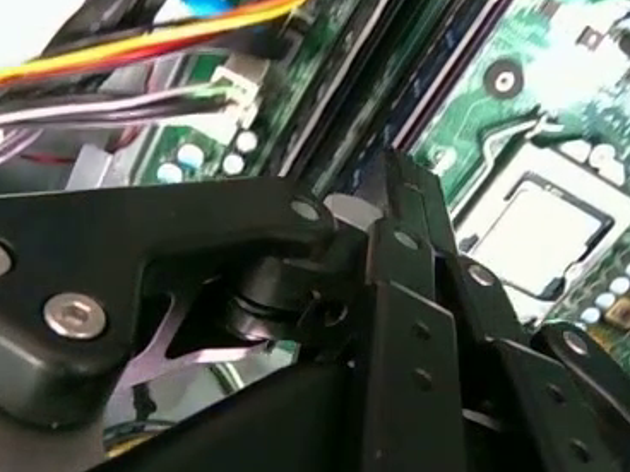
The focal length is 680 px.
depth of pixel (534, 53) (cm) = 19
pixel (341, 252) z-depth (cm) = 12
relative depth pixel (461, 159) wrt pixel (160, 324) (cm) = 11
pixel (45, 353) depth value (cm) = 7
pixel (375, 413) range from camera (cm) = 8
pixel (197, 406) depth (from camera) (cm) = 29
